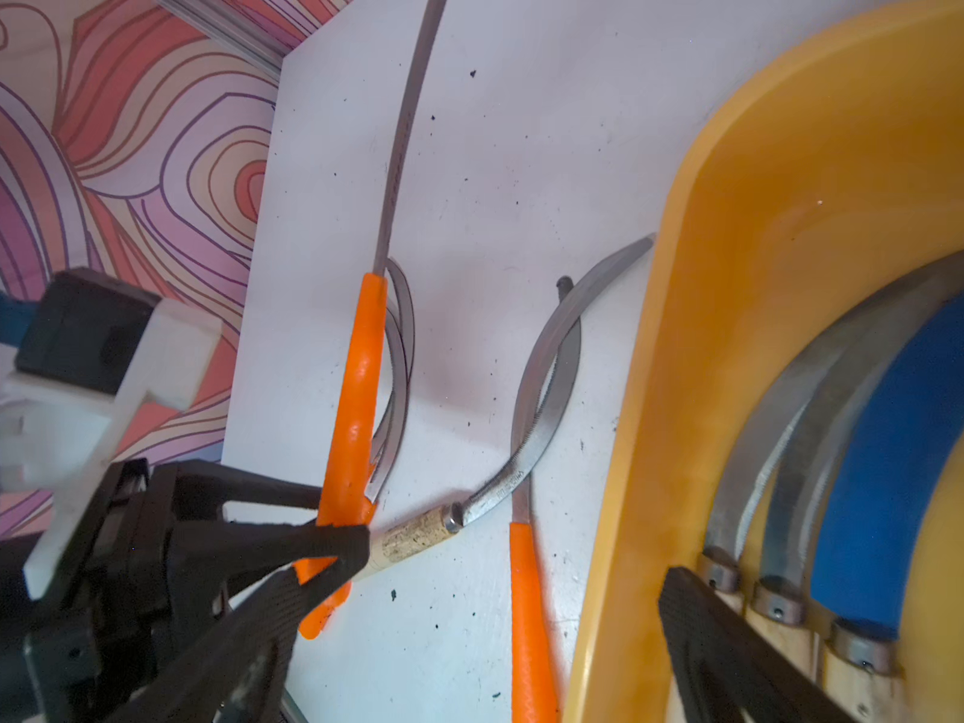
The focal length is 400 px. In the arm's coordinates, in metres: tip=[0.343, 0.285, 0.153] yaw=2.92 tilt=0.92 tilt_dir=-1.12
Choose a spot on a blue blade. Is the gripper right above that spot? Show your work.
Blue blade: at (926, 407)
Spot straight below the gripper: (610, 542)
Gap right in the picture ≈ 0.094 m
Gap up in the picture ≈ 0.046 m
Picture right, in the arm's axes = (cos(yaw), sin(yaw)) = (cos(2.92), sin(2.92)) = (-0.976, 0.220)
Picture up, in the arm's axes = (-sin(yaw), cos(yaw)) = (-0.220, -0.976)
Move = gap right × picture right + gap up × picture up = 0.094 × (-0.976, 0.220) + 0.046 × (-0.220, -0.976) = (-0.102, -0.024) m
Target = tip + move = (0.343, 0.285) + (-0.102, -0.024) = (0.241, 0.261) m
Distance to move = √((-0.102)² + (-0.024)²) = 0.105 m
Lined up (within 0.02 m)? 0.105 ≥ 0.02, so no
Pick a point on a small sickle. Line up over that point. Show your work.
Small sickle: at (356, 401)
Spot straight below the gripper: (610, 542)
Gap right in the picture ≈ -0.106 m
Gap up in the picture ≈ 0.052 m
Picture right, in the arm's axes = (cos(yaw), sin(yaw)) = (cos(2.92), sin(2.92)) = (-0.976, 0.220)
Picture up, in the arm's axes = (-sin(yaw), cos(yaw)) = (-0.220, -0.976)
Move = gap right × picture right + gap up × picture up = -0.106 × (-0.976, 0.220) + 0.052 × (-0.220, -0.976) = (0.092, -0.074) m
Target = tip + move = (0.343, 0.285) + (0.092, -0.074) = (0.435, 0.211) m
Distance to move = √(0.092² + (-0.074)²) = 0.118 m
Lined up before moving (within 0.02 m)? 0.118 ≥ 0.02, so no
